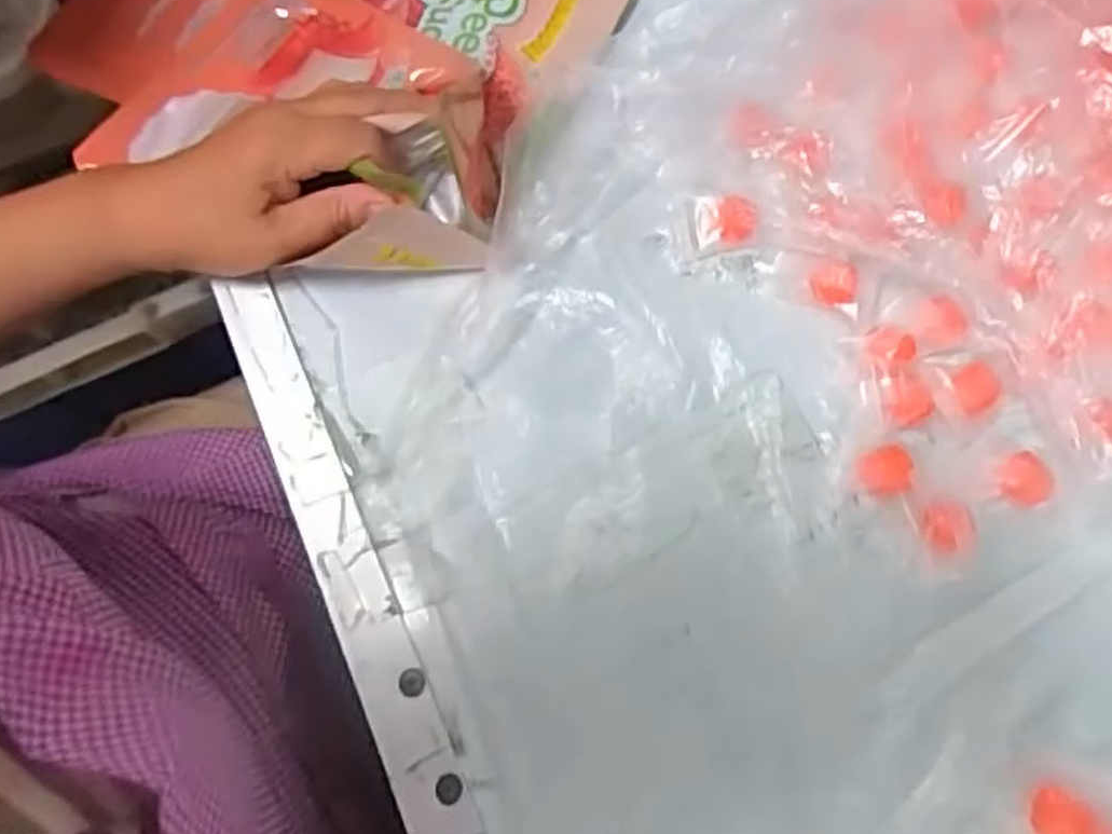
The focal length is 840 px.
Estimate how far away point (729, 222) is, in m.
0.381
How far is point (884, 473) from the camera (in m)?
0.337
